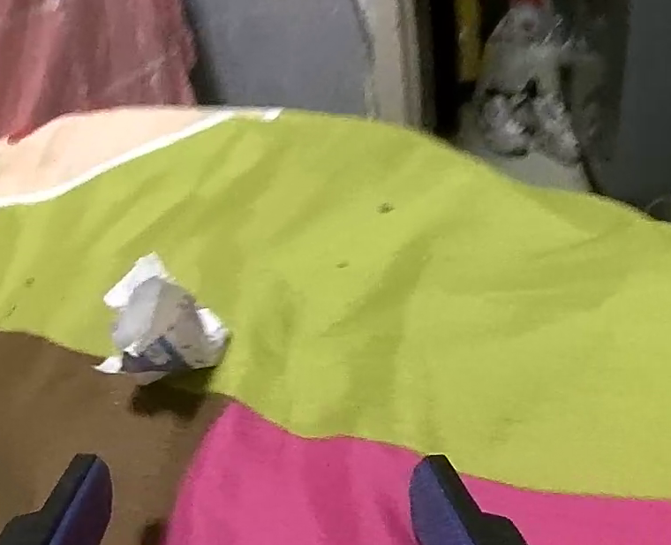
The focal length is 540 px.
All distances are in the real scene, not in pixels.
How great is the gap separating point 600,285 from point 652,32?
34.00 inches

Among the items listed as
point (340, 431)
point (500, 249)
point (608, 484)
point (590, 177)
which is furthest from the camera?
point (590, 177)

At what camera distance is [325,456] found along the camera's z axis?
138mm

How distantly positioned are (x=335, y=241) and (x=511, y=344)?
0.09 meters

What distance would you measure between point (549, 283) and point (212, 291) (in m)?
0.12

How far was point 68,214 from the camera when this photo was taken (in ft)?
0.83

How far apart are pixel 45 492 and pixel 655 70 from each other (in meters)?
1.03

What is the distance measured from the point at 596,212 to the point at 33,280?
251mm

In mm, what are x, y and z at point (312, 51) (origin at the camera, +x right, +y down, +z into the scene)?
(-21, -272, 632)

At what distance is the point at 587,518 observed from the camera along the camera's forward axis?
112mm

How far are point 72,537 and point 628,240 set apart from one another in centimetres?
19.9

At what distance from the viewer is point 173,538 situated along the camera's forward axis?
0.12 metres

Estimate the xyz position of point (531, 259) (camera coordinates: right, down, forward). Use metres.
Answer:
(0.072, -0.006, 0.190)

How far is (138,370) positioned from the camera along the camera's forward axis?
154mm

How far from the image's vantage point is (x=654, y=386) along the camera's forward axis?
131 mm

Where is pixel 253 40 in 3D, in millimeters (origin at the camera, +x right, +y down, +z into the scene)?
(-94, -294, 636)

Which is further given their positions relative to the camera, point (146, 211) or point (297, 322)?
point (146, 211)

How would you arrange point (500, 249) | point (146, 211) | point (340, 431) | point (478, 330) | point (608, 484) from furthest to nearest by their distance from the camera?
point (146, 211) > point (500, 249) > point (478, 330) > point (340, 431) > point (608, 484)

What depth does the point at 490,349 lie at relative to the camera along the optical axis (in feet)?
0.52

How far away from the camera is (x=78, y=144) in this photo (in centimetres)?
28.7

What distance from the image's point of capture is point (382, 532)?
0.386 feet

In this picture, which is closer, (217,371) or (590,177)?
(217,371)

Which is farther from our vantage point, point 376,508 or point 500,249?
point 500,249
